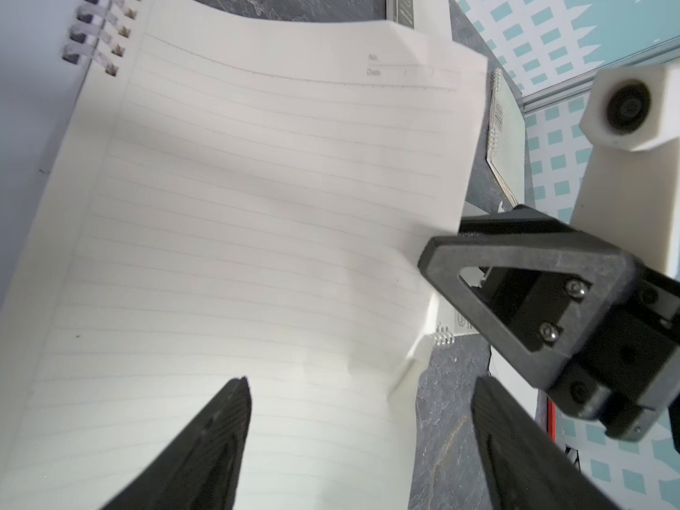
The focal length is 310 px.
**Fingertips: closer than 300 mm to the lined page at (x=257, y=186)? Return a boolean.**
true

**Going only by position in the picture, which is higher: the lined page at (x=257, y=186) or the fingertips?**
the lined page at (x=257, y=186)

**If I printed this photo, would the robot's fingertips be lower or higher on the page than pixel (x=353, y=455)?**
higher

